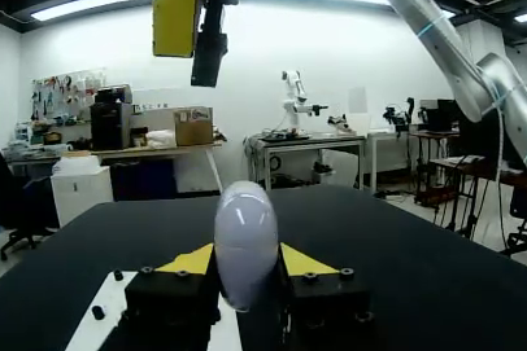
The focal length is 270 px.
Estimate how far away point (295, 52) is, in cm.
314.3
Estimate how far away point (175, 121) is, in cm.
240.3
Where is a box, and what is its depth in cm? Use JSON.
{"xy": [194, 121], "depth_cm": 243.7}
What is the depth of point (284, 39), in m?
3.130
